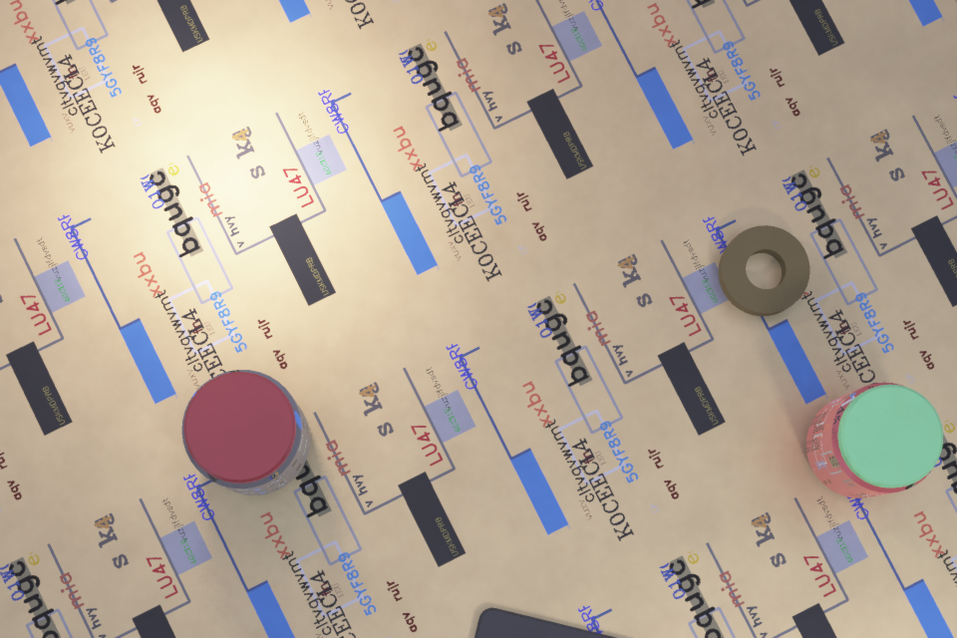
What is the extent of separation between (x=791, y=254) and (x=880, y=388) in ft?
0.536

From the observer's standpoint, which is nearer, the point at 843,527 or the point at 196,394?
the point at 196,394

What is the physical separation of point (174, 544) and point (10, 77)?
0.397m

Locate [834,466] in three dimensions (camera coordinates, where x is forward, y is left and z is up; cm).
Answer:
(151.0, -26.6, -11.0)

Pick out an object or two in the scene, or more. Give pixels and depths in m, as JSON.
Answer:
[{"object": "jar", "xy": [874, 441], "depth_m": 1.476}]

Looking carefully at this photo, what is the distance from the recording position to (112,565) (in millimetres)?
1573

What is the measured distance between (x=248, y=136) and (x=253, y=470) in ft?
1.021

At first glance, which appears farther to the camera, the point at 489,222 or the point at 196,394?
the point at 489,222

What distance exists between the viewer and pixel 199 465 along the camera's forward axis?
144.2 centimetres

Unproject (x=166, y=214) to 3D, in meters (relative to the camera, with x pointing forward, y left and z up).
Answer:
(1.609, 0.248, 0.083)

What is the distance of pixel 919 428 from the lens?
4.851 feet

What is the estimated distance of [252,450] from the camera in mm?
1443

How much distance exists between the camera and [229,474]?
4.726ft

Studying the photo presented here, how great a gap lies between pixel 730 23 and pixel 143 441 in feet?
1.897

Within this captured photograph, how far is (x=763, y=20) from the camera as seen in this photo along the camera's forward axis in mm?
1644

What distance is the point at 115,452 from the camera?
5.197 feet

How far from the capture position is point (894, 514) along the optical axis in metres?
1.595
